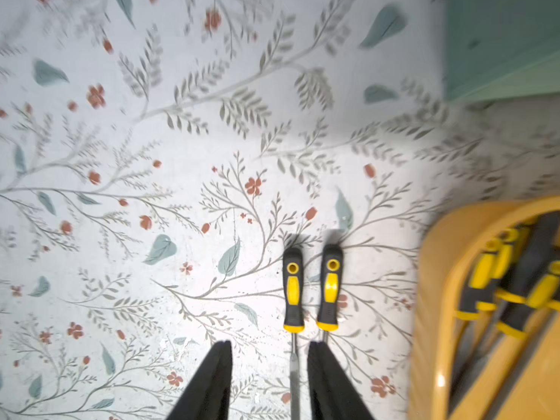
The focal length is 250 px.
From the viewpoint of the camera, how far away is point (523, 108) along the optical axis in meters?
0.171

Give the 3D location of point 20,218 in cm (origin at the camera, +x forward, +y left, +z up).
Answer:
(22.9, 24.2, -0.8)

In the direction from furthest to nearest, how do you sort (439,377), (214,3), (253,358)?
(253,358) → (214,3) → (439,377)

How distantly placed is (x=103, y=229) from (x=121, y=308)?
70 mm

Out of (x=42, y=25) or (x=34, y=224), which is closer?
(x=42, y=25)

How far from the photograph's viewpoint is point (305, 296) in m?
0.207

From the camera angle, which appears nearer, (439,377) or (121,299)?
(439,377)

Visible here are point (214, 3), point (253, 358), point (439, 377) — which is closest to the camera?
point (439, 377)

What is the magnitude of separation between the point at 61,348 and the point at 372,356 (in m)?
0.294

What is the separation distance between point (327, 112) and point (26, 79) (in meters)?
0.254

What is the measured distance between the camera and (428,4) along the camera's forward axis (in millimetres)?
168

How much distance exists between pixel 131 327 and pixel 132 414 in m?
0.087

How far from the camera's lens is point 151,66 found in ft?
0.642

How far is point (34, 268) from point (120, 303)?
0.093 meters

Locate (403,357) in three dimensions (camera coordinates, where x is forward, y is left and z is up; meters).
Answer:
(0.205, -0.099, -0.110)

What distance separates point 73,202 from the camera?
8.66 inches

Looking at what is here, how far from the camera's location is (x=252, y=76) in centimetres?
18.8

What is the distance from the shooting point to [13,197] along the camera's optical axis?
227 mm

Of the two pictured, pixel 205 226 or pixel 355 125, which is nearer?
pixel 355 125

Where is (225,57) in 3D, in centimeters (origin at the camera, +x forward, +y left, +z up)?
(18.8, 4.1, 10.6)

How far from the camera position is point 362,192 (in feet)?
0.626

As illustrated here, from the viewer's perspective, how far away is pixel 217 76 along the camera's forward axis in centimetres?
19.1

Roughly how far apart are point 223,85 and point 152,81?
0.192 feet
